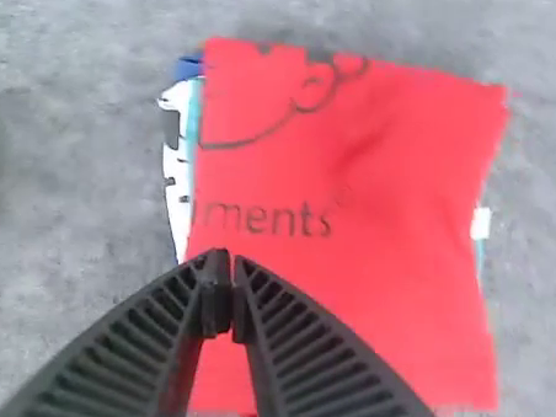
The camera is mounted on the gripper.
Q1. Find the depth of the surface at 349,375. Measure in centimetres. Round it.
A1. Approximately 10 centimetres.

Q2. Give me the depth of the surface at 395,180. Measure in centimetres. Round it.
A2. That's 26 centimetres.

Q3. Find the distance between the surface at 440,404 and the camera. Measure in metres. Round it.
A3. Estimated at 0.26 metres.

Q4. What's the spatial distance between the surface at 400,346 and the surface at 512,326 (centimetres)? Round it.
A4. Roughly 14 centimetres.

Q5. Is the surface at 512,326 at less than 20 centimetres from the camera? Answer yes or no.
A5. no

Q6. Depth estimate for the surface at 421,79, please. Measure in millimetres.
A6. It's 263 millimetres away.

